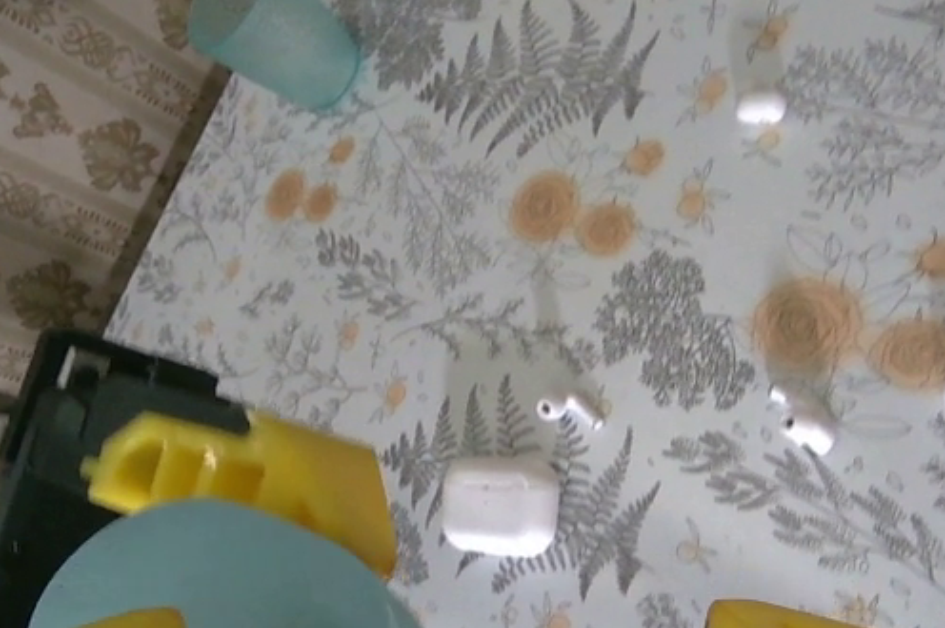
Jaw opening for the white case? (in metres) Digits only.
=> 0.056
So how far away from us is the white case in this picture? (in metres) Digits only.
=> 0.340
